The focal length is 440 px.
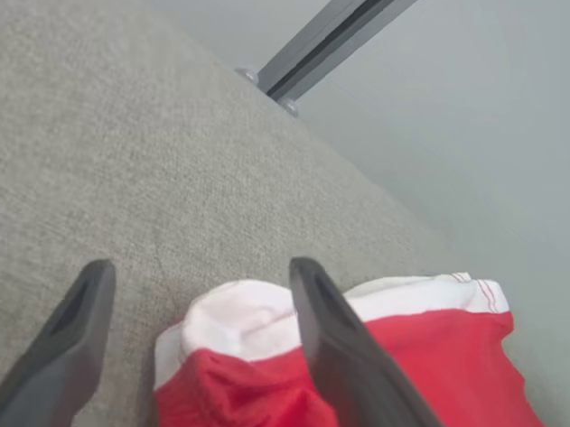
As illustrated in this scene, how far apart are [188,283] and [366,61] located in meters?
0.502

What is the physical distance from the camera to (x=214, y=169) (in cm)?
20.3

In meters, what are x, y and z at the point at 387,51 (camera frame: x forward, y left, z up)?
(0.579, -0.122, 0.197)

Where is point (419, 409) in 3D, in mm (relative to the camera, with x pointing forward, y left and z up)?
(69, -20, -30)

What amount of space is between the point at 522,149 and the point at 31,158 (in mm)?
691

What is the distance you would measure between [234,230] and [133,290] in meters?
0.062

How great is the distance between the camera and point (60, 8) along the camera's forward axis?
186 mm

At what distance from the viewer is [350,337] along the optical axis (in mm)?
81

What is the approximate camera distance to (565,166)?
70.7 cm

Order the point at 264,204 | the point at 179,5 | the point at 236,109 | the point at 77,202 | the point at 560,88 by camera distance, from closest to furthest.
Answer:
1. the point at 77,202
2. the point at 264,204
3. the point at 236,109
4. the point at 179,5
5. the point at 560,88

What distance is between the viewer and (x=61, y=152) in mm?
143

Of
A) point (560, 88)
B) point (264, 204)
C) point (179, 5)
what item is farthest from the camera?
point (560, 88)

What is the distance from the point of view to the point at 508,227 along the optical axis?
2.633ft

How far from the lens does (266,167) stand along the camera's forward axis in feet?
0.794

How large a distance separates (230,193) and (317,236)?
0.194ft

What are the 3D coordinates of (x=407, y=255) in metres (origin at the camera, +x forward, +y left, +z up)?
(0.323, -0.083, -0.029)

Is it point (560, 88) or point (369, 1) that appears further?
point (560, 88)

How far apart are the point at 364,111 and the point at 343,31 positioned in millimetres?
118

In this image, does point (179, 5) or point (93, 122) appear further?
point (179, 5)

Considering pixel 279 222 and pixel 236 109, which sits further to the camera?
pixel 236 109

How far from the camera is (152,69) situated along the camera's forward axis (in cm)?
21.2

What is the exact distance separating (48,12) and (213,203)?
0.354 feet

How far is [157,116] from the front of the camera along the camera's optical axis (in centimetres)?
19.4
